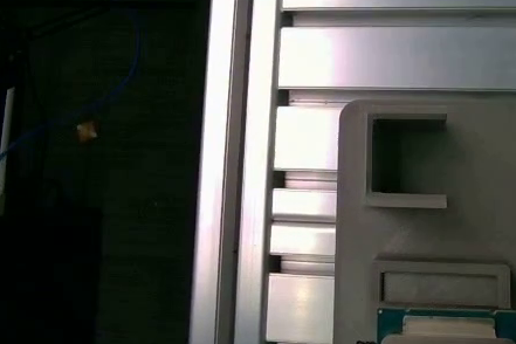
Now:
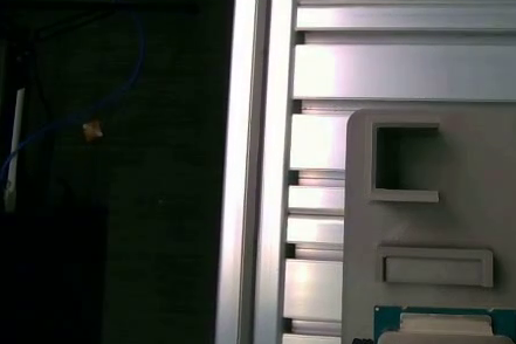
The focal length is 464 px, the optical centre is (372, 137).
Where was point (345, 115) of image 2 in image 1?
[338, 107]
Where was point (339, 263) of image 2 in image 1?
[331, 278]
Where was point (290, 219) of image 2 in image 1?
[274, 227]
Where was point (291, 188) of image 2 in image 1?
[276, 191]
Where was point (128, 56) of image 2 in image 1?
[123, 55]
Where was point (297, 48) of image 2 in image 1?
[283, 31]
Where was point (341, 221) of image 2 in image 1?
[332, 230]
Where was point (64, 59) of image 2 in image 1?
[58, 58]
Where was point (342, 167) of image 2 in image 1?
[333, 167]
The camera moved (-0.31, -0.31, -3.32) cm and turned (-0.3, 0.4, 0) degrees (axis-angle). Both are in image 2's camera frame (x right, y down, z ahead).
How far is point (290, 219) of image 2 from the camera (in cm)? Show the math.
In image 1: (274, 227)
Lens distortion: small
Without the rotation = (274, 227) rotated by (0.3, -0.4, 0) degrees = (271, 225)
Parallax in x = 271 − 290 = -19 px
Pixels from centre = 271 − 372 = -101 px
Depth = (focal length × move right − pixels from centre × move ahead) ÷ parallax = (464 × (-0.31) − (-101) × (-3.32)) ÷ (-19) = (-143.84 − 335.32) ÷ (-19) = -479.16 ÷ (-19) = 25.2 cm
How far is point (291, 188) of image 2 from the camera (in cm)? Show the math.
In image 1: (276, 191)
Lens distortion: small
Without the rotation = (276, 191) rotated by (0.3, -0.4, 0) degrees = (273, 189)
Parallax in x = 273 − 291 = -18 px
Pixels from centre = 273 − 372 = -99 px
Depth = (focal length × move right − pixels from centre × move ahead) ÷ parallax = (464 × (-0.31) − (-99) × (-3.32)) ÷ (-18) = (-143.84 − 328.68) ÷ (-18) = -472.52 ÷ (-18) = 26.3 cm
